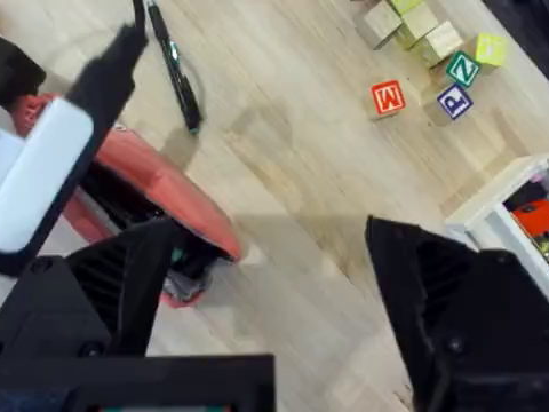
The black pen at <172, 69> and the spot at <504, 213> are 35.6 cm apart.
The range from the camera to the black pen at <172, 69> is 41.1 cm.
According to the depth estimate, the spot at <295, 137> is 43.2 cm from the camera.
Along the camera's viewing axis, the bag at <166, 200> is 32.1 cm out.
